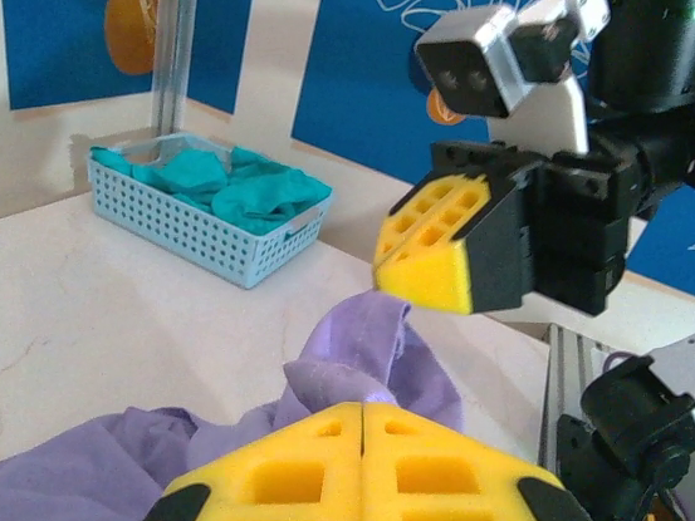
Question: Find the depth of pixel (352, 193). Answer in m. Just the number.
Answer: 0.801

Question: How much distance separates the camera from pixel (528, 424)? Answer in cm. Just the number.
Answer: 55.3

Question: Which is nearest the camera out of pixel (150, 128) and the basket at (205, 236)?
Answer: basket at (205, 236)

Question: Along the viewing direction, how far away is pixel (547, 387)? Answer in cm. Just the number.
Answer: 62.1

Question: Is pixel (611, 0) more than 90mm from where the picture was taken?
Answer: yes

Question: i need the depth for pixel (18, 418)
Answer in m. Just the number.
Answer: 0.409

